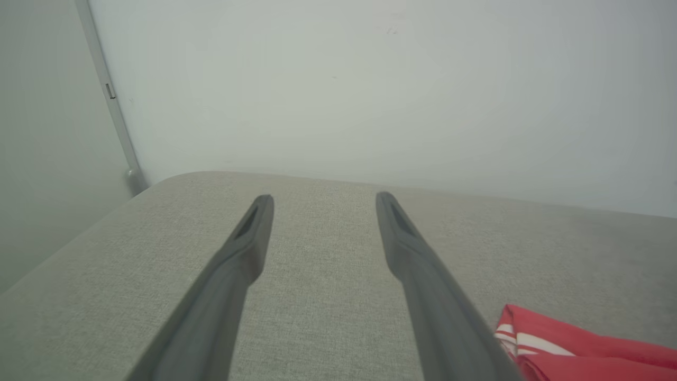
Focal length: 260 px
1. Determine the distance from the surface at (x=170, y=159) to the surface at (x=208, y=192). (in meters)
About 0.394 m
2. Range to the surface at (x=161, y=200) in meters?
About 0.391 m
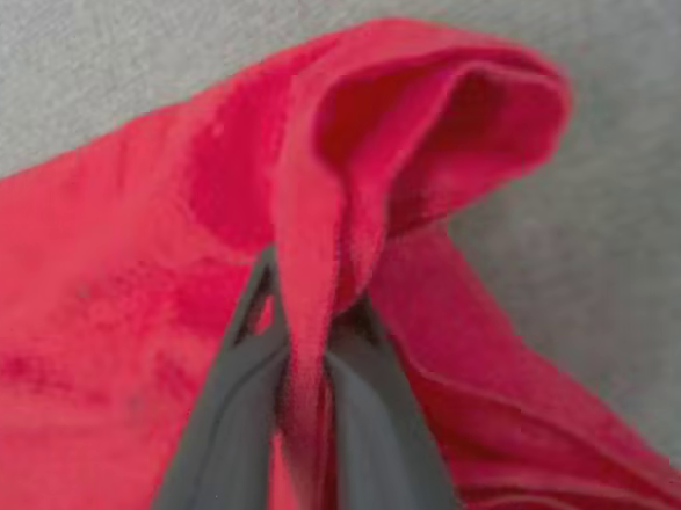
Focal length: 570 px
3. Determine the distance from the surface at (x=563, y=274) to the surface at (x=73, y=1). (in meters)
About 0.173 m
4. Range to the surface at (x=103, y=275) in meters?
About 0.172 m
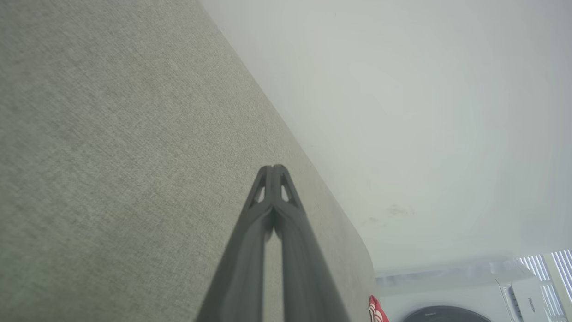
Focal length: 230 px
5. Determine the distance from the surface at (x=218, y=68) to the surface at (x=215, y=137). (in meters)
About 0.119 m
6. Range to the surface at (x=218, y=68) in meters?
About 0.301 m
